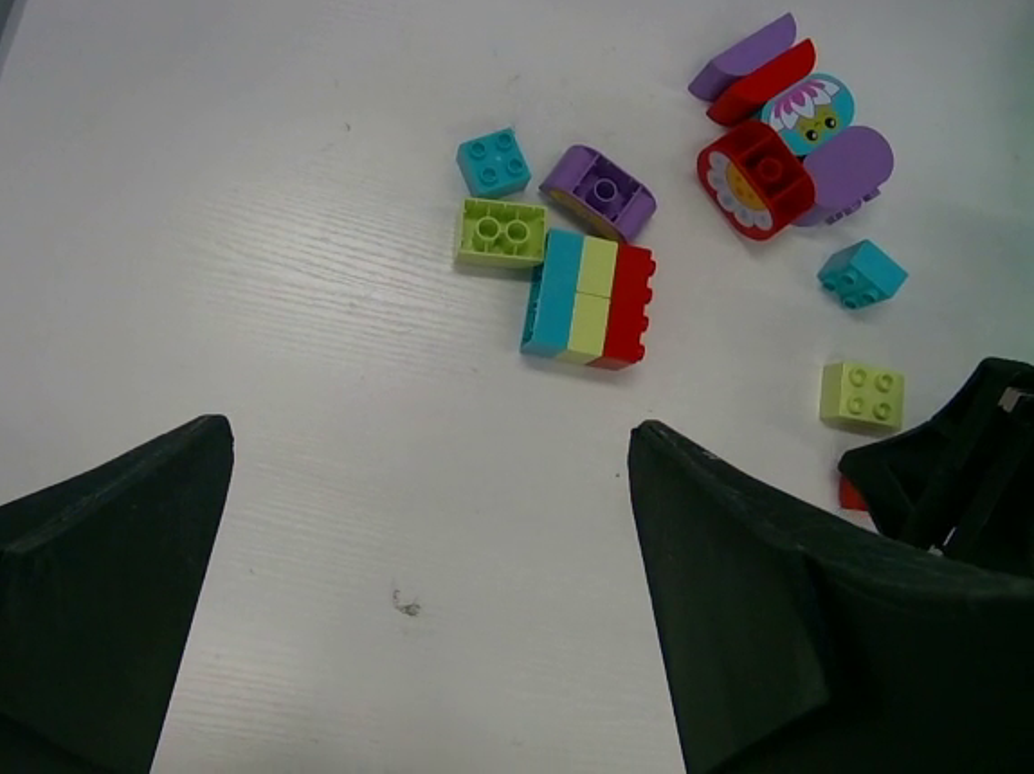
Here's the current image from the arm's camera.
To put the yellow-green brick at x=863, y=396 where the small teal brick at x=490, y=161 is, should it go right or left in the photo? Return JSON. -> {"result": "left"}
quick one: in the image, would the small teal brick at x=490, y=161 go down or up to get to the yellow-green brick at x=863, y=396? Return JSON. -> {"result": "down"}
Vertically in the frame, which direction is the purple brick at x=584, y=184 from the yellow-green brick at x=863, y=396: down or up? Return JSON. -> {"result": "up"}
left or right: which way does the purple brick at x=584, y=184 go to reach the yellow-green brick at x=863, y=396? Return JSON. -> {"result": "right"}
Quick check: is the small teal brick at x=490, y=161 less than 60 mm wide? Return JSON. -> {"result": true}
